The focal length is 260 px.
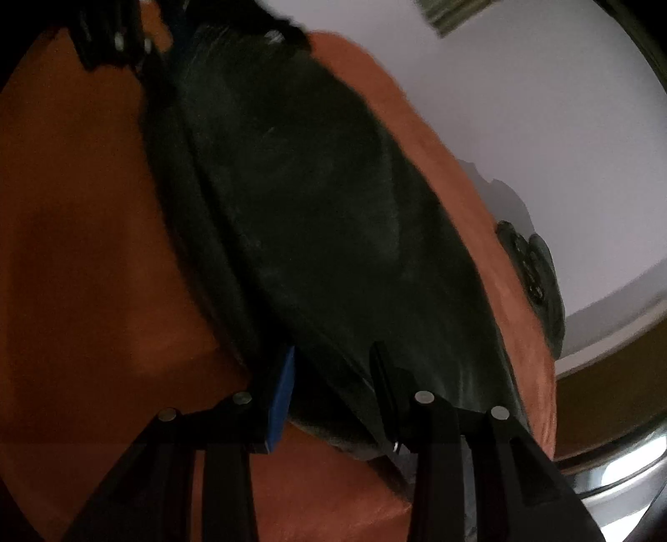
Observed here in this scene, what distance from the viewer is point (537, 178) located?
82.7cm

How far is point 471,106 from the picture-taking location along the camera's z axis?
2.873 feet

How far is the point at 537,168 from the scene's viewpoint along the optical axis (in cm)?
81.0

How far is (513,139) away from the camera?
2.707 ft

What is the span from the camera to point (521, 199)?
3.026ft

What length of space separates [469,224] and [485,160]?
71.9 cm

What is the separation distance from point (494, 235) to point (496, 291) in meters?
0.286

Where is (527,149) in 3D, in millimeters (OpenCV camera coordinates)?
(887, -591, 802)

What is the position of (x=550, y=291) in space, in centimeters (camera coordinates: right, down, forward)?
(77.5, 4.3, 67.0)

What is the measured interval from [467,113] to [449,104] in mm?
99

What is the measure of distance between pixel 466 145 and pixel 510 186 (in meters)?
0.282

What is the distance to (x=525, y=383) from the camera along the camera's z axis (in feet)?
1.370

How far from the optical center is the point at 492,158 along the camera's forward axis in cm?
93.5

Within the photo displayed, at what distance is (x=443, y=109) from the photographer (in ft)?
3.148

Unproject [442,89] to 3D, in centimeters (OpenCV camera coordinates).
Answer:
(53.5, -92.9, 91.2)

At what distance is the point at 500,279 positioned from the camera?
1.762 ft
